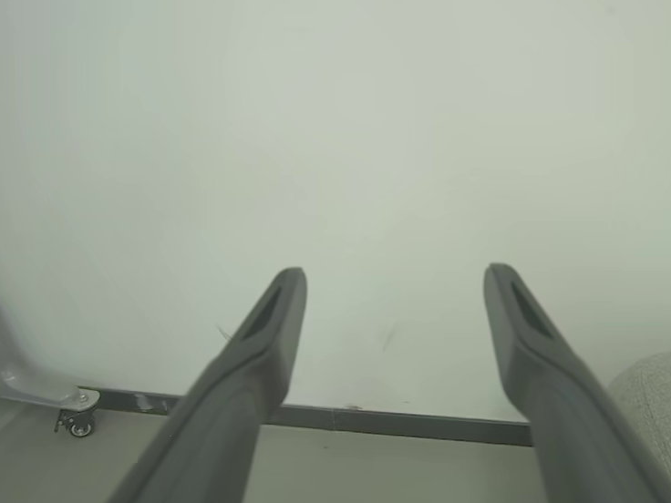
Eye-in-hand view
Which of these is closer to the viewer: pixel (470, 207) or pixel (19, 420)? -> pixel (470, 207)
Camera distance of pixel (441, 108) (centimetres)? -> about 49.6 cm
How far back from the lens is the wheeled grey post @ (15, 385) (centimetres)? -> about 80.1 cm
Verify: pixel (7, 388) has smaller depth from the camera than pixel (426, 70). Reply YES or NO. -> NO
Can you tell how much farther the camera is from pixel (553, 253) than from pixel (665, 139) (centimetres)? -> about 8.6 cm
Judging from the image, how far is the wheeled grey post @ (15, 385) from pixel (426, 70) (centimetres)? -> about 84.1 cm
